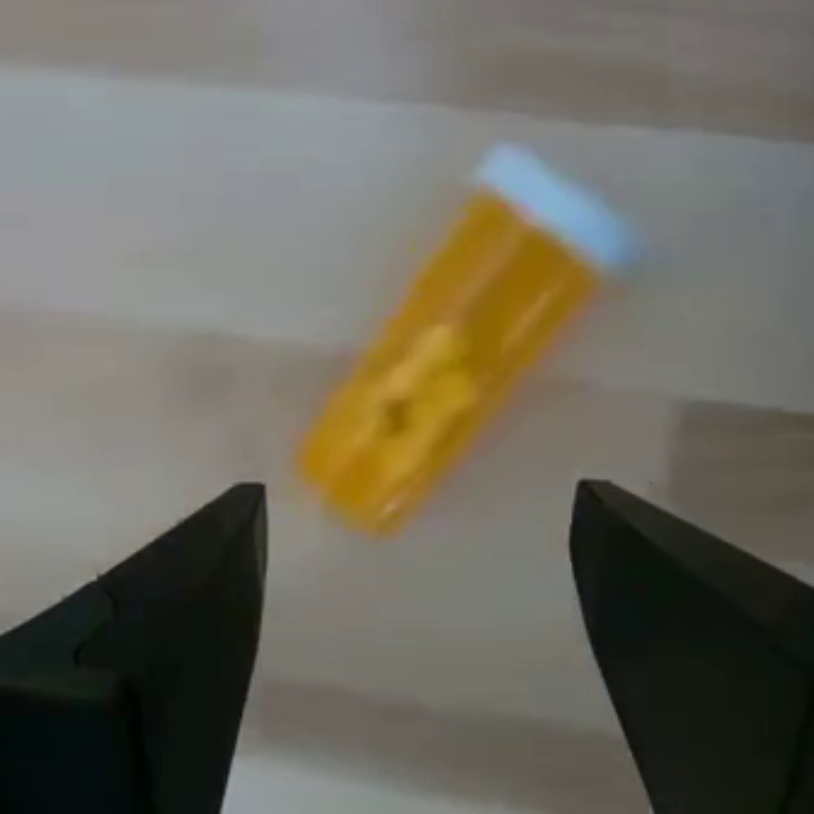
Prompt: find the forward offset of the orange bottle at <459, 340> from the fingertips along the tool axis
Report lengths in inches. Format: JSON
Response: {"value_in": 1.3}

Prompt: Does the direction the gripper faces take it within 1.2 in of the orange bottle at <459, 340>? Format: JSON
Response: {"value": true}

